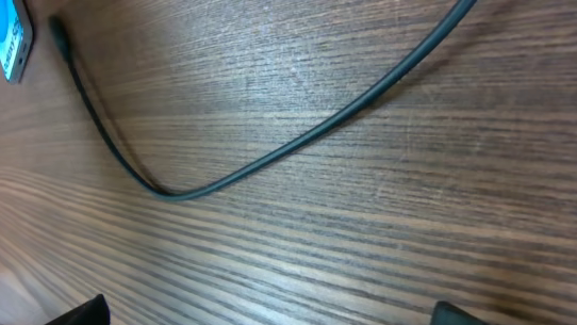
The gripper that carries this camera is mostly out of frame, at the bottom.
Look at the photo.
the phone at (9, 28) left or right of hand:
left
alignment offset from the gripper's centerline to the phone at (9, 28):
left 0.208 meters and up 0.076 meters
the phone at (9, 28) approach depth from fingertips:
0.227 meters
